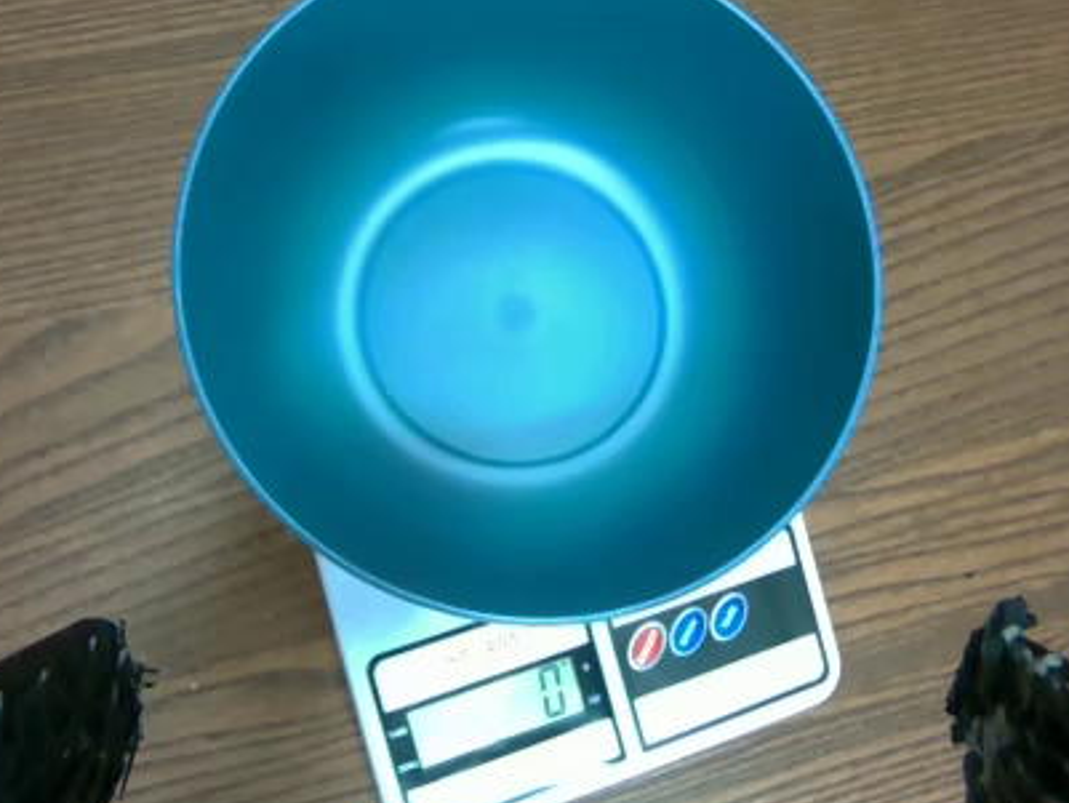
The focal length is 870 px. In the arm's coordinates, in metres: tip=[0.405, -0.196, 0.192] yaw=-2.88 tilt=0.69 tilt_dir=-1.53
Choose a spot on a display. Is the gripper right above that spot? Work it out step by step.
Display: pixel (523, 700)
Going straight down, the gripper lands at: (475, 612)
Gap right in the image ≈ 0.023 m
Gap up in the image ≈ -0.031 m
Image right, in the arm's axes = (cos(yaw), sin(yaw)) = (cos(-2.88), sin(-2.88)) = (-0.966, -0.259)
Image up, in the arm's axes = (-sin(yaw), cos(yaw)) = (0.259, -0.966)
Move = gap right · image right + gap up · image up = 0.023 · (-0.966, -0.259) + (-0.031) · (0.259, -0.966) = (-0.030, 0.024) m
Goal = tip + move = (0.405, -0.196) + (-0.030, 0.024) = (0.375, -0.172) m
Length of the move = √((-0.030)² + 0.024²) = 0.038 m
Lined up (within 0.02 m)? 0.038 ≥ 0.02, so no
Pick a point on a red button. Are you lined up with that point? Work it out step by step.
Red button: pixel (649, 638)
Going straight down, the gripper lands at: (475, 612)
Gap right in the image ≈ 0.062 m
Gap up in the image ≈ -0.013 m
Image right, in the arm's axes = (cos(yaw), sin(yaw)) = (cos(-2.88), sin(-2.88)) = (-0.966, -0.259)
Image up, in the arm's axes = (-sin(yaw), cos(yaw)) = (0.259, -0.966)
Move = gap right · image right + gap up · image up = 0.062 · (-0.966, -0.259) + (-0.013) · (0.259, -0.966) = (-0.063, -0.003) m
Goal = tip + move = (0.405, -0.196) + (-0.063, -0.003) = (0.342, -0.199) m
Length of the move = √((-0.063)² + (-0.003)²) = 0.063 m
Lined up (within 0.02 m)? 0.063 ≥ 0.02, so no
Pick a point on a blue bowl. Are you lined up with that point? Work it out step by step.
Blue bowl: pixel (531, 273)
Going straight down, the gripper lands at: (475, 612)
Gap right in the image ≈ 0.020 m
Gap up in the image ≈ 0.096 m
Image right, in the arm's axes = (cos(yaw), sin(yaw)) = (cos(-2.88), sin(-2.88)) = (-0.966, -0.259)
Image up, in the arm's axes = (-sin(yaw), cos(yaw)) = (0.259, -0.966)
Move = gap right · image right + gap up · image up = 0.020 · (-0.966, -0.259) + 0.096 · (0.259, -0.966) = (0.006, -0.098) m
Goal = tip + move = (0.405, -0.196) + (0.006, -0.098) = (0.411, -0.294) m
Length of the move = √(0.006² + (-0.098)²) = 0.098 m
Lined up (within 0.02 m)? 0.098 ≥ 0.02, so no
